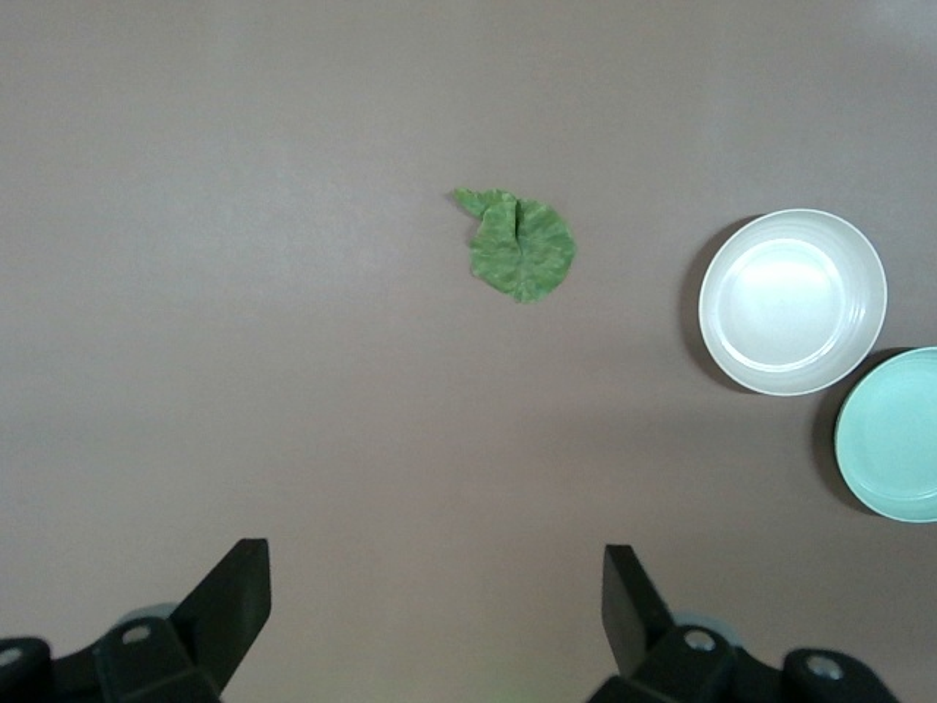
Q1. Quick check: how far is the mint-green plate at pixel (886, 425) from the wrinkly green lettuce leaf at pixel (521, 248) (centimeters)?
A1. 45.4

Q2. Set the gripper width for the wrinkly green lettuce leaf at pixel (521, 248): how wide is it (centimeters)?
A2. 10.5

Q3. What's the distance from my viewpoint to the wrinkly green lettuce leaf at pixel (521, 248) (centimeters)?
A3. 61.2

